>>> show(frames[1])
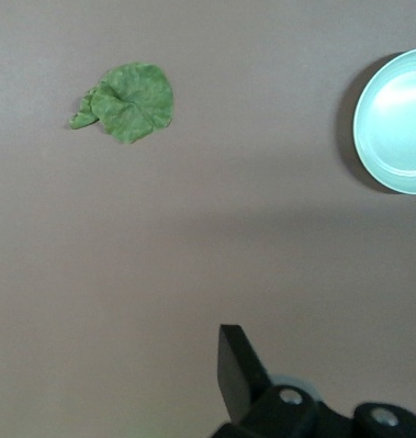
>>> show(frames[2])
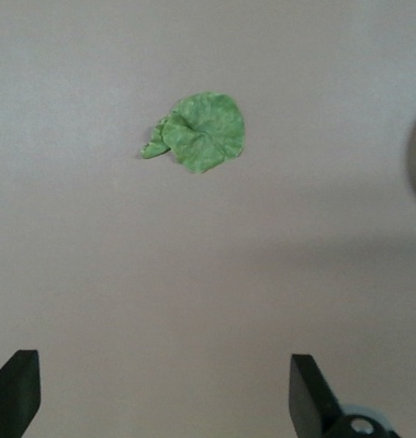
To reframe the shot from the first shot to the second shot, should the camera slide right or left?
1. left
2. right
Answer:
1.
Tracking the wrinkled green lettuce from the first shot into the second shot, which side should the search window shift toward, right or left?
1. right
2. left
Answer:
1.
